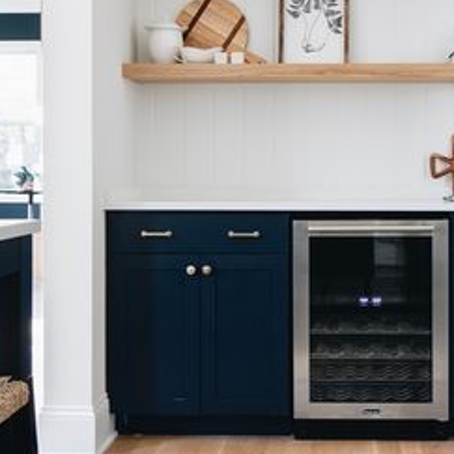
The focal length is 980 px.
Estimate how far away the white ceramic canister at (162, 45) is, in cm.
393.8
